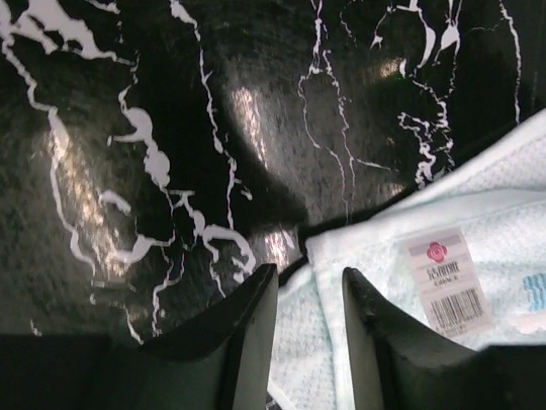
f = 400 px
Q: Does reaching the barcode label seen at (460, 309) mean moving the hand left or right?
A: Right
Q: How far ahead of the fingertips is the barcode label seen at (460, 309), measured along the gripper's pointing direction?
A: Approximately 1.5 cm
